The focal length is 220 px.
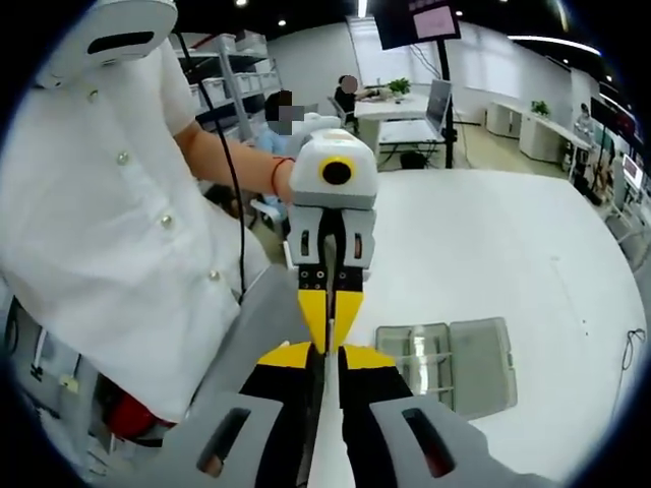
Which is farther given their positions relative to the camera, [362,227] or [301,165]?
[362,227]

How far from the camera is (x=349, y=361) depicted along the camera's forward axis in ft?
0.290

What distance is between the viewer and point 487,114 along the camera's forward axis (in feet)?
9.276

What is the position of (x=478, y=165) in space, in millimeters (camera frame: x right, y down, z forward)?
(1954, -1077, 2101)

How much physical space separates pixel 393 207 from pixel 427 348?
0.401 meters

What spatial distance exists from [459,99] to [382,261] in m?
4.929

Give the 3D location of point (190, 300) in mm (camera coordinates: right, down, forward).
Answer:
(-134, 51, 178)

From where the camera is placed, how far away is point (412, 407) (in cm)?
5.1

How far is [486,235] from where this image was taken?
43.3cm

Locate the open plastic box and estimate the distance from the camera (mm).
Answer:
[412,371], 280 mm

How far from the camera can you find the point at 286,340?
31.1cm

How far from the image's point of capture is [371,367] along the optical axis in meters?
0.082

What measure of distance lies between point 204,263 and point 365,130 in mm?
2618

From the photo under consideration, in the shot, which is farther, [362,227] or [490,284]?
[490,284]

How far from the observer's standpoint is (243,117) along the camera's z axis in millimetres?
1739

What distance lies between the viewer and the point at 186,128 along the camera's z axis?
0.254m

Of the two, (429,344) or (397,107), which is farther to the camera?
(397,107)

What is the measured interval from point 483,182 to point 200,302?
0.853 m
